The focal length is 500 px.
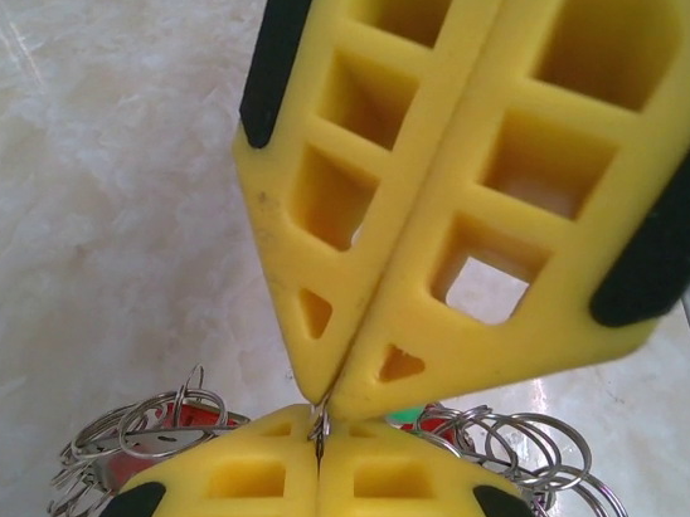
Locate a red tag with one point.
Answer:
(194, 418)

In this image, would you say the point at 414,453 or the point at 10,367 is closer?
the point at 414,453

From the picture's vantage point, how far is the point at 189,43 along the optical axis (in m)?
0.419

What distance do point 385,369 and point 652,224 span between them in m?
0.032

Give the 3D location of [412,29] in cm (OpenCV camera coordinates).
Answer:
(0.8, -2.8, 6.0)

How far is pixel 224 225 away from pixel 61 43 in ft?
0.858

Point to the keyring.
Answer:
(321, 424)

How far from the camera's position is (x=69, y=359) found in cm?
25.7

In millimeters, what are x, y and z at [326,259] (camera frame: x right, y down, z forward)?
(-2, 0, 60)

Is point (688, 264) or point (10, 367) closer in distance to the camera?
point (688, 264)

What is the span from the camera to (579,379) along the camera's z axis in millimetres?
266

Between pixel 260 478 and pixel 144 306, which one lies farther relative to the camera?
pixel 144 306

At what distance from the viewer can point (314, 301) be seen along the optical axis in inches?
2.53

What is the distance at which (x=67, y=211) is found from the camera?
31.2cm

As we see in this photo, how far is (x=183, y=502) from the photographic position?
59 mm

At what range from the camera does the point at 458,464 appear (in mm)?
71

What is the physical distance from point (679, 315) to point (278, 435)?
29.1cm

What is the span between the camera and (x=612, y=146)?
0.148 ft

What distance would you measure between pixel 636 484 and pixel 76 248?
0.327 metres
